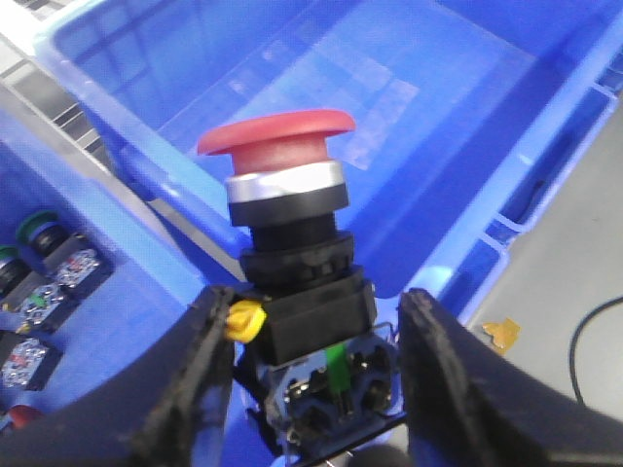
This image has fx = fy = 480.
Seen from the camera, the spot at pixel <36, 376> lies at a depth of thirty-seven centimetres.
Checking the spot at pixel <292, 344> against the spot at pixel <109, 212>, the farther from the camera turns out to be the spot at pixel <109, 212>.
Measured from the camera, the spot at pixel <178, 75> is forty-seven centimetres away.
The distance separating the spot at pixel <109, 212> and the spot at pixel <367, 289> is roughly twenty-one centimetres.
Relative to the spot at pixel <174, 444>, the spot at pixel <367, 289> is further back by four centimetres.
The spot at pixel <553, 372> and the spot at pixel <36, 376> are one hundred sixteen centimetres apart.
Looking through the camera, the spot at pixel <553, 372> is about one hundred seventeen centimetres away.
